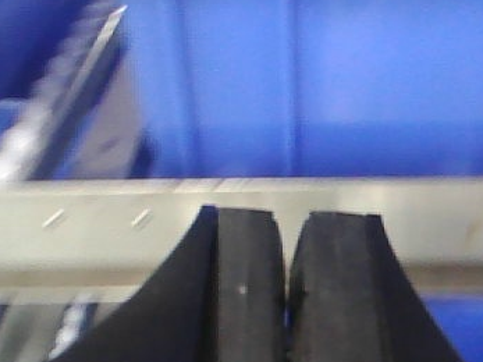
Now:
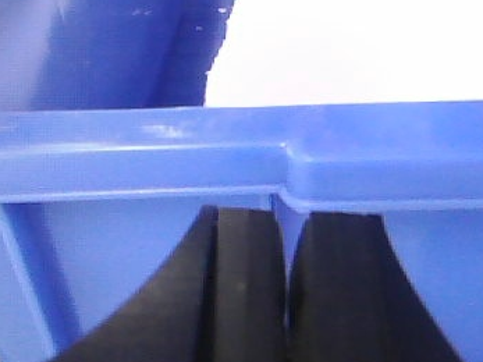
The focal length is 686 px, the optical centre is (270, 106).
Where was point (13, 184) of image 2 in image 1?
out of view
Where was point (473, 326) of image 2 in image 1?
[365, 66]
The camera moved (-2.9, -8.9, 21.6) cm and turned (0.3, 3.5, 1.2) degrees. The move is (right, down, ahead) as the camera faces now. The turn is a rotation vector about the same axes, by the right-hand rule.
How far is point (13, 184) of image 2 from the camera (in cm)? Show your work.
Same point in image 1: out of view, so can't triangulate
Depth: about 16.3 cm
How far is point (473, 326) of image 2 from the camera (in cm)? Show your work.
Same point in image 1: (365, 66)
Lens distortion: small
With the camera's turn undone = (365, 66) rotated by (-0.3, -3.5, -1.2) degrees = (322, 68)
Disparity in y = 68 - 326 = -258 px
Pixels from centre = 68 - 106 = -38 px
Depth = (focal length * move down - pixels from centre * move ahead) / disparity = (686 * (-8.9) - (-38) * 21.6) / (-258) = (-6105.4 - (-820.8)) / (-258) = -5284.6 / (-258) = 20.5 cm
